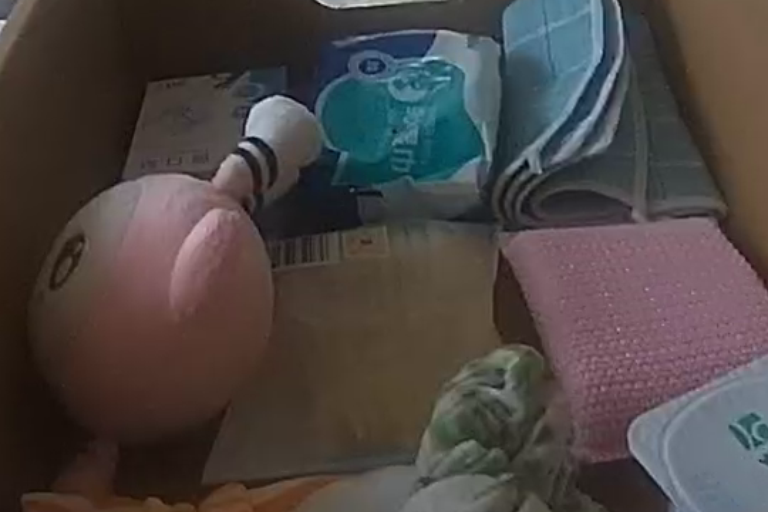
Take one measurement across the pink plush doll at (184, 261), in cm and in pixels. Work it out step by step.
Real size ≈ 7.3 cm
Edges: (136, 178), (251, 376)
Apparent size = √((251 - 136)² + (376 - 178)²) = 229 px
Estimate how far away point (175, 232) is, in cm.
30.9
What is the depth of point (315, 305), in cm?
38.0
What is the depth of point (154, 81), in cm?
52.7
